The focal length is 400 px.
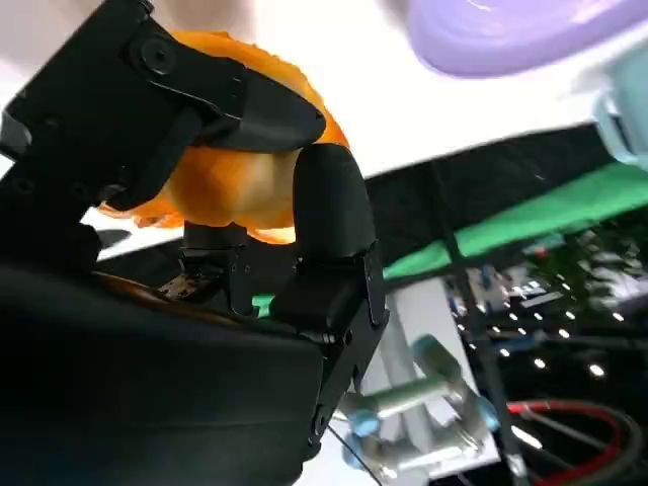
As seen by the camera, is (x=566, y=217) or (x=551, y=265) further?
(x=551, y=265)

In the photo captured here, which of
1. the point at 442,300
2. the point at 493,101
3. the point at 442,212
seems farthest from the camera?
the point at 442,300

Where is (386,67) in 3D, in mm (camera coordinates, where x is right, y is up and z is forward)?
(40, 116, 255)

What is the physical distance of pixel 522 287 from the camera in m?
4.22

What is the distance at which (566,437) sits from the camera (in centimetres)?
429.5

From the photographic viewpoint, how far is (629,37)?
0.31m

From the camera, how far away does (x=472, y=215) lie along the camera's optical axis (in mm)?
740

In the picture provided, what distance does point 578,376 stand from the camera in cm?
447.5

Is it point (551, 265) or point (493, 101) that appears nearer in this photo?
point (493, 101)

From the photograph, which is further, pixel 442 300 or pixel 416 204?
pixel 442 300

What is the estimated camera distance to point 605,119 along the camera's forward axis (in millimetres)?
358

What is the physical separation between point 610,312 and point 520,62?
16.226 feet

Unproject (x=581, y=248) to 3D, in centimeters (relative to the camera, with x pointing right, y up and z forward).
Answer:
(236.6, -1.9, 362.1)

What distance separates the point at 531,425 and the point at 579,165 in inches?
203.43

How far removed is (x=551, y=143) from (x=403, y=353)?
983mm

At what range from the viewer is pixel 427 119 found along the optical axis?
35.5cm

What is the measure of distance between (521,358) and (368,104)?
17.570 feet

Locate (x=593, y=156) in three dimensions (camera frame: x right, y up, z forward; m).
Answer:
(0.515, 0.173, 0.751)

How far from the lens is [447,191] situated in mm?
731

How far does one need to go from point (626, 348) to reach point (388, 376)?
3.99 meters

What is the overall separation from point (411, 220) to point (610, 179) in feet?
1.35

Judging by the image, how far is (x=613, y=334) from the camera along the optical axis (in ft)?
13.78

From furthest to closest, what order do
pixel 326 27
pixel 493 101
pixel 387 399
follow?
pixel 387 399 → pixel 493 101 → pixel 326 27
